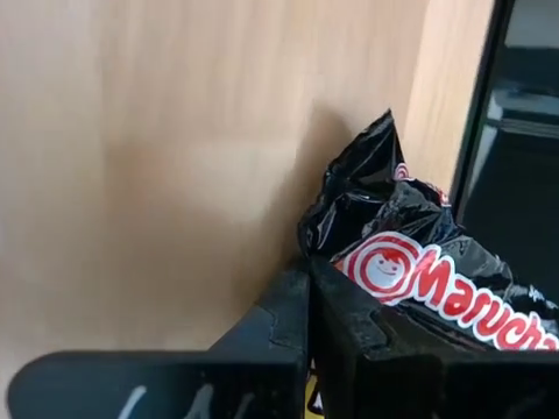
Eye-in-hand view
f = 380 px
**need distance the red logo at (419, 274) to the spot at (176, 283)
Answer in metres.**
approximately 0.066m

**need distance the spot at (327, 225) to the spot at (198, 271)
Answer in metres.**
approximately 0.037m

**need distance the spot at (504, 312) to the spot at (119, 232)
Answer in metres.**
approximately 0.113m

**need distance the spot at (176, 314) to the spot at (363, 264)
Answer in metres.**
approximately 0.051m

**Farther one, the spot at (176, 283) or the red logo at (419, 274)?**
the red logo at (419, 274)

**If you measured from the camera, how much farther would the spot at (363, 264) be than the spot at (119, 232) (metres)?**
approximately 0.039m

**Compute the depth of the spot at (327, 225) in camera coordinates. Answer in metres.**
approximately 0.098m

